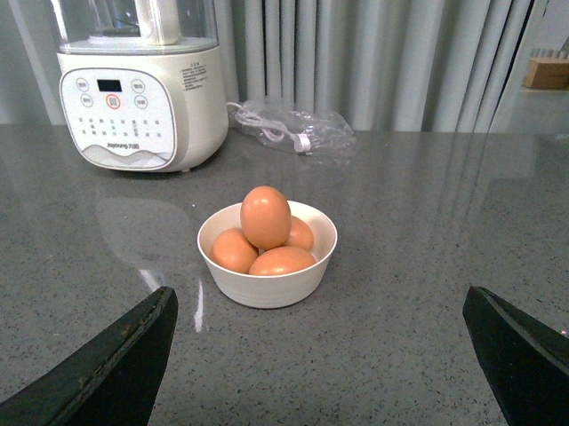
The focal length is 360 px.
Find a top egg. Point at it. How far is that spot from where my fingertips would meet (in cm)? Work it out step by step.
Where the fingertips would meet: pixel (313, 296), depth: about 10.0 cm
Top egg: pixel (265, 217), depth: about 27.8 cm
Forward = object depth - fingertip depth = 27.8 - 10.0 = 17.8 cm
Right of the fingertips: about -2.3 cm
Down from the fingertips: about -2.2 cm
Distance = sqrt(forward^2 + right^2 + down^2) = sqrt(17.8^2 + (-2.3)^2 + (-2.2)^2) = 18.1 cm
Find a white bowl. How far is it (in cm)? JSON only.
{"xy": [268, 287], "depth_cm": 26.2}
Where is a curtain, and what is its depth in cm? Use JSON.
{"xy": [400, 62], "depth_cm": 66.1}
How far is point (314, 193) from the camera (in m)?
0.471
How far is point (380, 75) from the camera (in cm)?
66.8
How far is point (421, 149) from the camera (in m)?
0.623
